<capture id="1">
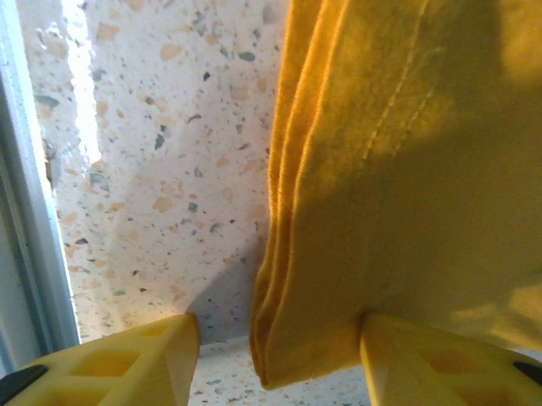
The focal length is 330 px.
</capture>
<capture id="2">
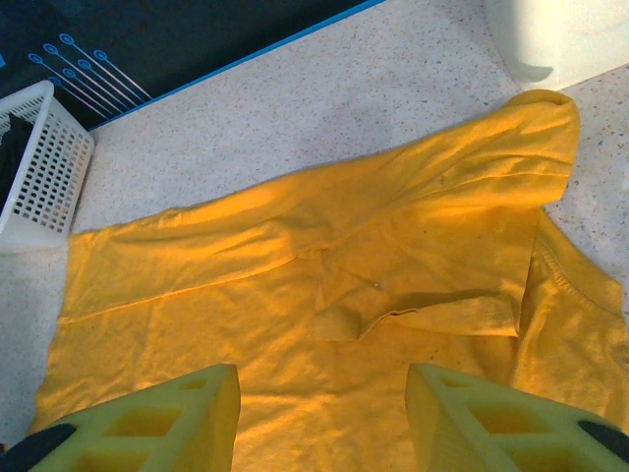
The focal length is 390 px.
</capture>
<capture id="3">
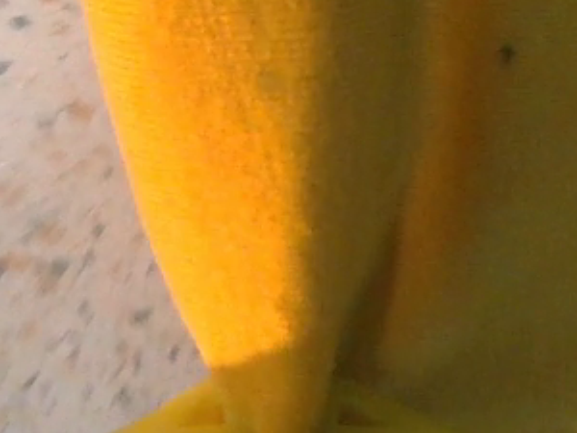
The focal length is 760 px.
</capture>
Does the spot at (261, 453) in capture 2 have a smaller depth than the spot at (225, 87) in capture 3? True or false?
false

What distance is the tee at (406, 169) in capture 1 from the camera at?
71 millimetres

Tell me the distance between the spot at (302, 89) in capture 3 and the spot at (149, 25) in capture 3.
16 millimetres

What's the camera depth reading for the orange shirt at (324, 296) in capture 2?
351 millimetres

